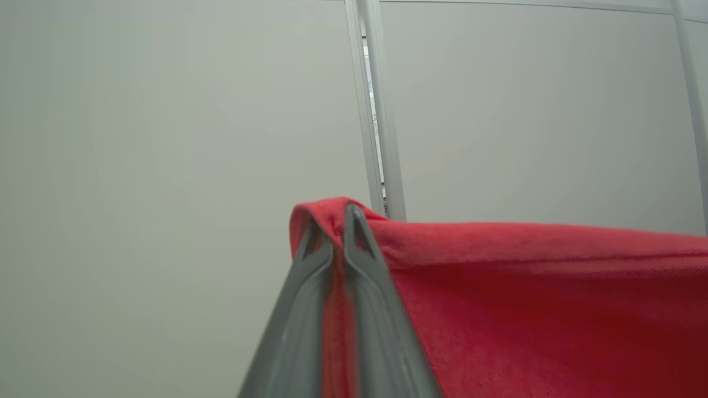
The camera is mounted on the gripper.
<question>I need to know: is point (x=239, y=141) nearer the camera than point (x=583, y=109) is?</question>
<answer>Yes.</answer>
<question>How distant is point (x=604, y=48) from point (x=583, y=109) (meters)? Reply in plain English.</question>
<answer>I'd say 0.195 m.</answer>
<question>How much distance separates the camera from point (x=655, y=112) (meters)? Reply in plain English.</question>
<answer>Somewhere near 0.845 m.</answer>
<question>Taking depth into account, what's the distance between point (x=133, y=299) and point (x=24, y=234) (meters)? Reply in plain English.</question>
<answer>Roughly 0.213 m.</answer>
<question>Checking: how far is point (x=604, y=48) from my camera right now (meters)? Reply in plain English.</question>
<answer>I'd say 0.797 m.</answer>
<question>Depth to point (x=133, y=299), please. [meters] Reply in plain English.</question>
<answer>Maybe 0.517 m.</answer>
